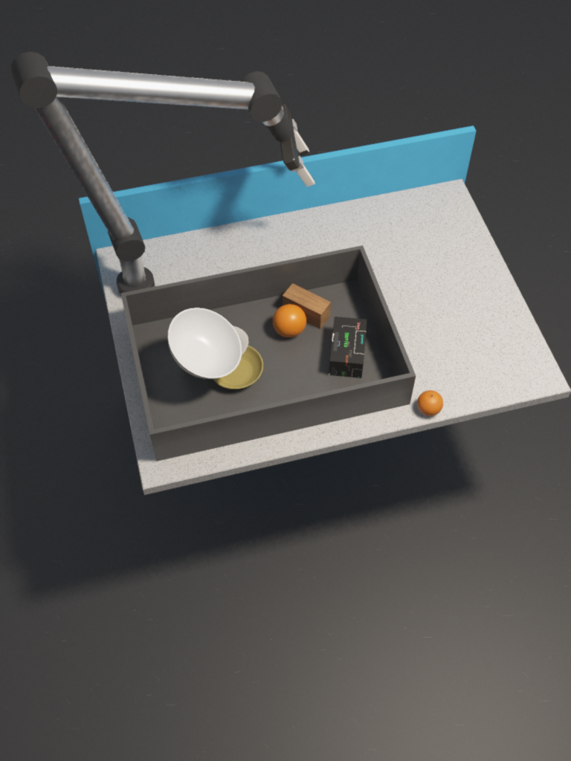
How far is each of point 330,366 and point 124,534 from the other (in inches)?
37.19

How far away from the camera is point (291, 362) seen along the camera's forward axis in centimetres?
221.9

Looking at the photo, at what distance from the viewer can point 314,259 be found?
2251mm

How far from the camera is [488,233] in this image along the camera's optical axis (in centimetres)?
245.1

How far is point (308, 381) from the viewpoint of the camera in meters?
2.19

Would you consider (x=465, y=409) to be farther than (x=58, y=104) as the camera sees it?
Yes

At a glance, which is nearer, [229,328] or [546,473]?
[229,328]

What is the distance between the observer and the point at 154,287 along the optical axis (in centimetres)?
219.6

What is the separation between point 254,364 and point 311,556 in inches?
29.60

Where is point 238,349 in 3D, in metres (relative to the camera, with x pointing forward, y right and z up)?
(2.113, -0.108, 0.071)

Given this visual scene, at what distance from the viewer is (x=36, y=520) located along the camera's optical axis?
9.037 feet

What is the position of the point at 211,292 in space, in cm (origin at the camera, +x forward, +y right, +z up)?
(225.3, -18.1, 21.5)

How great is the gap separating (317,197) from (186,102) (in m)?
0.66

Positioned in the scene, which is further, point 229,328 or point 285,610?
point 285,610

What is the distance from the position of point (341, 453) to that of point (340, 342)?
2.535ft

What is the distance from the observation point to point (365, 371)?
2204 mm

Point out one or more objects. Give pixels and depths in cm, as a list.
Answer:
- box (348,347): 216.9 cm

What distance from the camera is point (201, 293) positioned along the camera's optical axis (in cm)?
224.6
